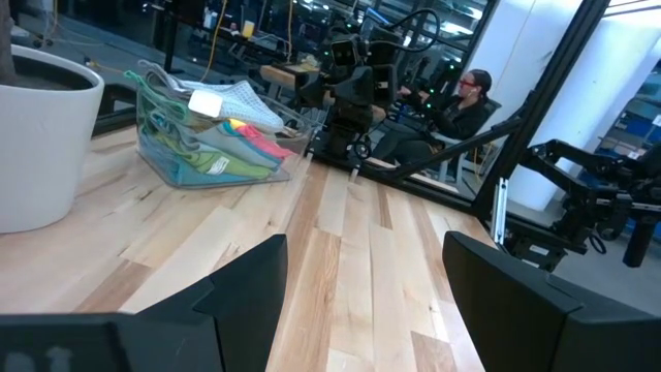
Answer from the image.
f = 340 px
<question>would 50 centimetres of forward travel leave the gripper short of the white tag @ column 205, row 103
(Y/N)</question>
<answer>N</answer>
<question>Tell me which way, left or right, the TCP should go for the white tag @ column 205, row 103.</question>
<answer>left</answer>
